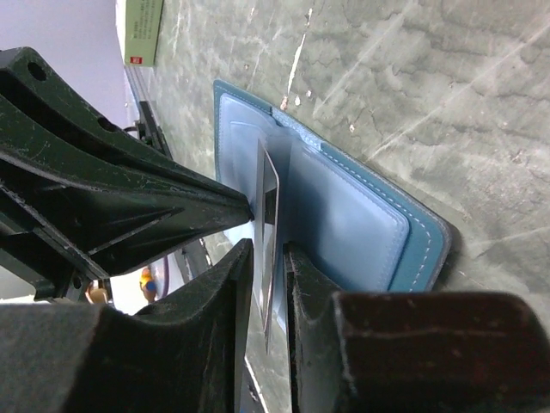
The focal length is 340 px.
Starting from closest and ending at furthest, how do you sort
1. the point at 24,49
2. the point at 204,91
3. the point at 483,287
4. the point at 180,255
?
the point at 483,287 → the point at 24,49 → the point at 204,91 → the point at 180,255

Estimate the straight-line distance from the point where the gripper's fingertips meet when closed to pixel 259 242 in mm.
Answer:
24

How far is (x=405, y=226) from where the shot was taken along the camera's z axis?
0.092 m

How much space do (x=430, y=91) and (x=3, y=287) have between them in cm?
19.0

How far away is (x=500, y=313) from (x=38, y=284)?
184 millimetres

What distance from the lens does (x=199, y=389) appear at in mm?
60

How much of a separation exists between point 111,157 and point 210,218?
2.13 inches

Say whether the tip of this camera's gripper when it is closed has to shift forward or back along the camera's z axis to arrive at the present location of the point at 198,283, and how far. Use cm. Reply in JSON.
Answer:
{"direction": "back", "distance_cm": 5.7}

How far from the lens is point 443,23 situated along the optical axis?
80 mm

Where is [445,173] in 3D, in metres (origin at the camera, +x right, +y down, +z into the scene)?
(0.042, -0.008, 0.086)

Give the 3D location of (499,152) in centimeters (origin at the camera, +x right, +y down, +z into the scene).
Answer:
(4.8, -1.1, 7.4)

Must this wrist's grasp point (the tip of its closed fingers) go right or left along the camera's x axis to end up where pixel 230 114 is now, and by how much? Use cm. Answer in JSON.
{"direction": "left", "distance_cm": 2.4}

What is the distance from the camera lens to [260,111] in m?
0.158

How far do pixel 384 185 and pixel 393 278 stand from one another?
0.090 ft

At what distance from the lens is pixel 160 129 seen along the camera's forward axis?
0.421m

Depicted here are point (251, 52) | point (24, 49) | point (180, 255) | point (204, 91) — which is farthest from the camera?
point (180, 255)

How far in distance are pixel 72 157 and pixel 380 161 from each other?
0.384ft

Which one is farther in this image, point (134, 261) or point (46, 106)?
point (134, 261)

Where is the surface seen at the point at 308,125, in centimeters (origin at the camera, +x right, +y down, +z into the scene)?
(1.1, -3.2, 13.7)

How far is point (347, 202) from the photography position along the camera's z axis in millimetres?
113

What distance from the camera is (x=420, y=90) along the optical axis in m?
0.089

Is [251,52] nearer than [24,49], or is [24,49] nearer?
[24,49]

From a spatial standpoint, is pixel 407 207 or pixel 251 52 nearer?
pixel 407 207

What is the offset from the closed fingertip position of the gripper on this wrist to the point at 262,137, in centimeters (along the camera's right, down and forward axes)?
(-0.5, -4.7, 0.2)

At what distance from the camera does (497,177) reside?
0.246ft

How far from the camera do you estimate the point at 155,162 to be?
0.532ft

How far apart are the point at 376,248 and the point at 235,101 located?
10.9cm
